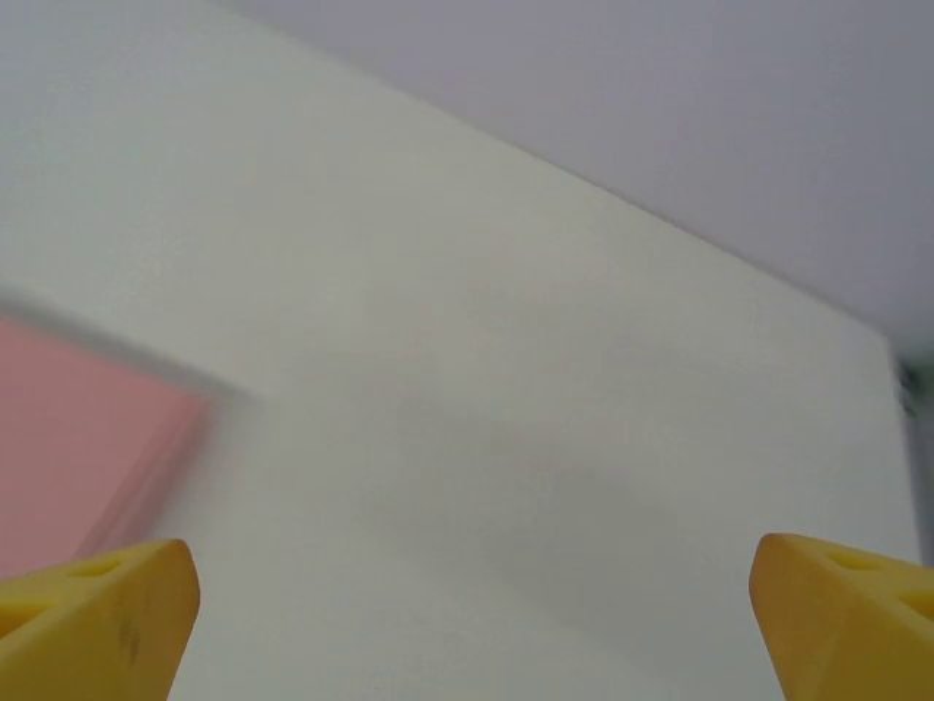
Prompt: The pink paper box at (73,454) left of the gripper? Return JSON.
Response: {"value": true}

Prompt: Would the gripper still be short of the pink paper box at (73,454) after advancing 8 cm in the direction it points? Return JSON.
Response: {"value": true}

